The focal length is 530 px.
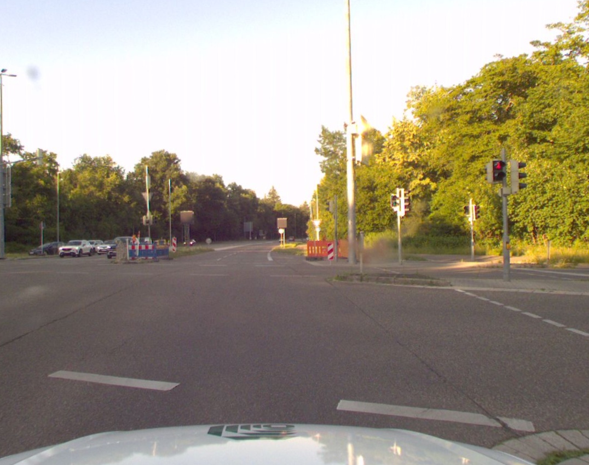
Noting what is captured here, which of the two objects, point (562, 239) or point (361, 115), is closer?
point (361, 115)

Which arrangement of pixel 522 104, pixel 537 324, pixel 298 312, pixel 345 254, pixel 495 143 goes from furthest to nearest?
pixel 522 104
pixel 495 143
pixel 345 254
pixel 298 312
pixel 537 324

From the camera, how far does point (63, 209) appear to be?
241ft

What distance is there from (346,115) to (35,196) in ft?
202

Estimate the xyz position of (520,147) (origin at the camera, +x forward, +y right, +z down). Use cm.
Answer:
(3817, 1532, -581)

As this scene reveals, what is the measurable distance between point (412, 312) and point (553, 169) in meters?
29.3

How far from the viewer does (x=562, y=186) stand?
109 feet

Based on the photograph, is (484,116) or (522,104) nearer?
(522,104)

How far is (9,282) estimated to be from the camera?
1596 cm

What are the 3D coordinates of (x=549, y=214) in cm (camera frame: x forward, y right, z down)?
(3405, 1534, -112)

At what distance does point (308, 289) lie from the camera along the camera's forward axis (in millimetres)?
12928

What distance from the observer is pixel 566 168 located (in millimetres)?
33874

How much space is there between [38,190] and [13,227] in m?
11.9

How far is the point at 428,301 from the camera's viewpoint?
1079cm

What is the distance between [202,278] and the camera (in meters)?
16.6

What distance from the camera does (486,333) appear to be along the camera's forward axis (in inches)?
303

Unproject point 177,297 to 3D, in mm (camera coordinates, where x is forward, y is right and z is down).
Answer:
(11622, -2646, 1433)

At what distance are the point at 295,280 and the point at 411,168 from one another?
142ft

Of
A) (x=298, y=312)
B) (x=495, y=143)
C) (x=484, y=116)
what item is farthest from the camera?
(x=484, y=116)

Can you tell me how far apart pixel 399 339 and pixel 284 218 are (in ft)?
188

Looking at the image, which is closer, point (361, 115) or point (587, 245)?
point (361, 115)

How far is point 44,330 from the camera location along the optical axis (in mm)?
8061

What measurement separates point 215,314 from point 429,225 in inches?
1619
